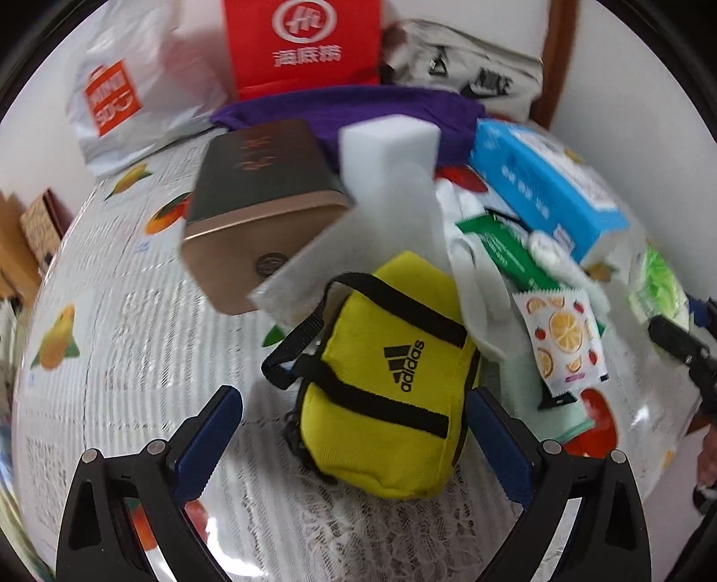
### Say the depth of the spot at pixel 259,225. Use metres. Round it. Number only.
0.11

### From where this photo was taken, how far away is the spot at pixel 257,219 in metres? Round it. Number only.
0.10

### Distance of the spot at pixel 277,537 relative to the spot at pixel 149,337 in metres? Round it. Number only.
0.14

### Which of the two, the spot at pixel 132,256 or the spot at pixel 304,524, is further from the camera?
spot at pixel 132,256

### I'd like the distance from the camera to the spot at pixel 277,537. Use metres. Round it. Number only.
0.09

